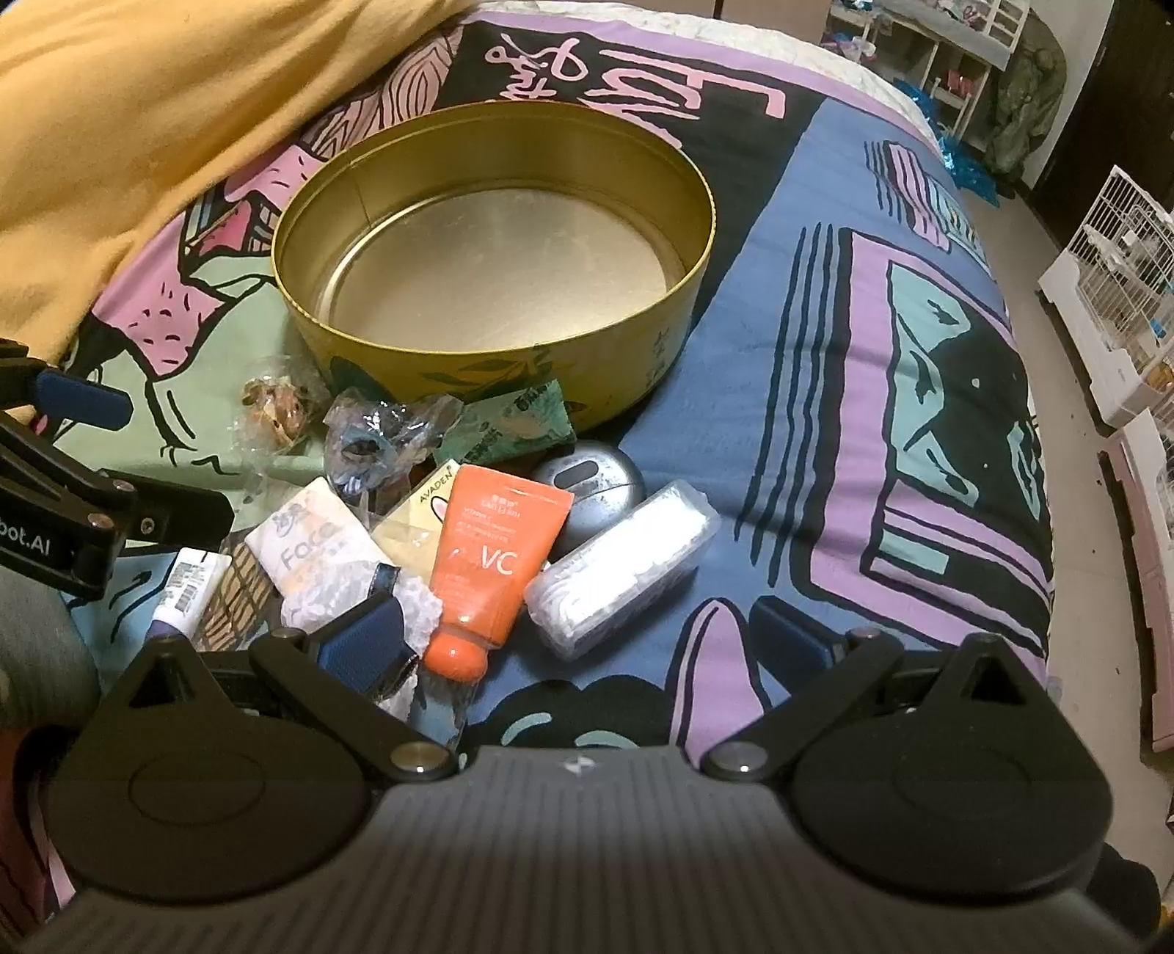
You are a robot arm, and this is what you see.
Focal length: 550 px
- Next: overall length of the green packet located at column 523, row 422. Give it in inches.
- Around 2.4 inches long.
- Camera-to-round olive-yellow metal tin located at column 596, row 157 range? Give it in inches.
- That's 15.0 inches.
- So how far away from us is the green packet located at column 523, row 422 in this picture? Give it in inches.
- Estimated at 10.1 inches.
